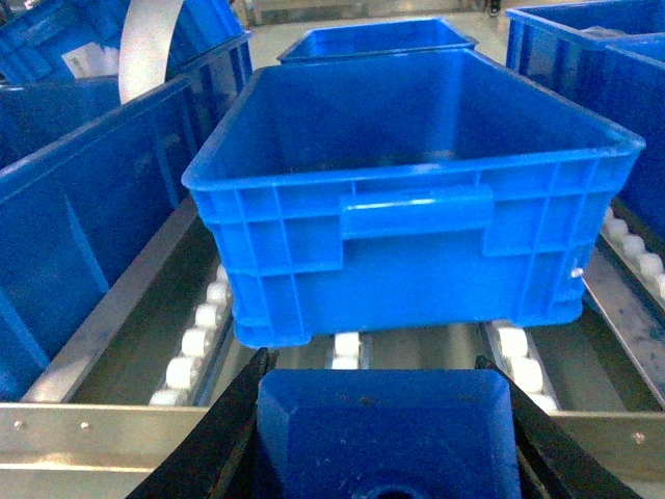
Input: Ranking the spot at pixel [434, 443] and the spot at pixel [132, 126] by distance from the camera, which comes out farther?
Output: spot at pixel [132, 126]
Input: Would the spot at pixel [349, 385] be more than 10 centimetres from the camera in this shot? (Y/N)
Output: N
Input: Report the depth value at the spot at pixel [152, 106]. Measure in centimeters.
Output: 53.3
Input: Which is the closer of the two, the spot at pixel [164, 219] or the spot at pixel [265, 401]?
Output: spot at pixel [265, 401]
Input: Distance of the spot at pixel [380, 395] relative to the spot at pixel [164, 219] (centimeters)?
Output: 56.8
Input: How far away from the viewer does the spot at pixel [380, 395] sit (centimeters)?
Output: 6.8
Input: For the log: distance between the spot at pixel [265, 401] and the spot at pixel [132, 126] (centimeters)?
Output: 51.5
